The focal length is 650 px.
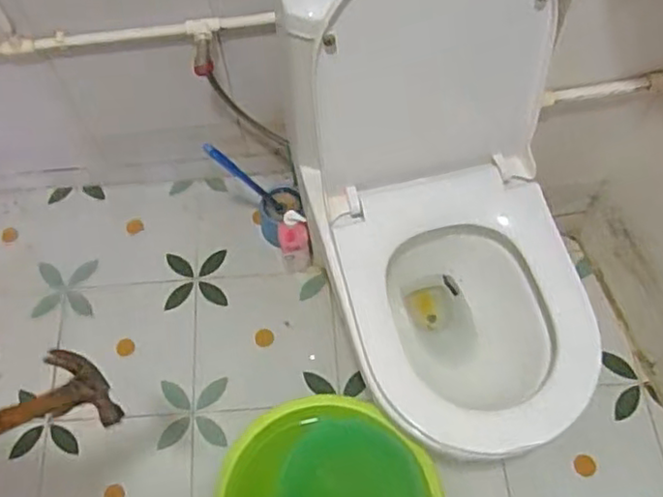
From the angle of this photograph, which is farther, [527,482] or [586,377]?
[527,482]

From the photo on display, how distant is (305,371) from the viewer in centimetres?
133.5

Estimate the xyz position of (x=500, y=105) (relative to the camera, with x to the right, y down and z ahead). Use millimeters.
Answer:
(250, -212, 986)

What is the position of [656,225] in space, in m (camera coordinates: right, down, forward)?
(0.590, -0.042, 1.228)

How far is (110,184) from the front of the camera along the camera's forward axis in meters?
1.517

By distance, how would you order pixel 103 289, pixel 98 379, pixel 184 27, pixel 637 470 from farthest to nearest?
pixel 103 289 > pixel 637 470 > pixel 184 27 > pixel 98 379

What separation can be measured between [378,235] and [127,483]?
690 millimetres

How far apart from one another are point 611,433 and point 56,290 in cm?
114.9

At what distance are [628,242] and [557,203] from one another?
0.492 ft

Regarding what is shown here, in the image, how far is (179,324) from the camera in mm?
1377

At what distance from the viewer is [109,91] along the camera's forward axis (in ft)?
4.186

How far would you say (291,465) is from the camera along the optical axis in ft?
3.173

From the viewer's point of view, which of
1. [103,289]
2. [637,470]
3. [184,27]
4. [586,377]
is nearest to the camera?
[586,377]

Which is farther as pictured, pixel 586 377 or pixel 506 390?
pixel 506 390

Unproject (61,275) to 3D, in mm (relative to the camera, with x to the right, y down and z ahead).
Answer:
(-599, 59, 1421)

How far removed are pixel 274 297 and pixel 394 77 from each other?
603 millimetres

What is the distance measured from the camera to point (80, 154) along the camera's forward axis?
56.03 inches

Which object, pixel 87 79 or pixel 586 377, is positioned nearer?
pixel 586 377

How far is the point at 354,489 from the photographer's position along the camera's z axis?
943mm

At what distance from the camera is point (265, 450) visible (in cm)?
97.6

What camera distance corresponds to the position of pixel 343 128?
3.439 ft

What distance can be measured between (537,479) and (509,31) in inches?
31.82

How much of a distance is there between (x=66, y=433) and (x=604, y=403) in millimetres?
1043
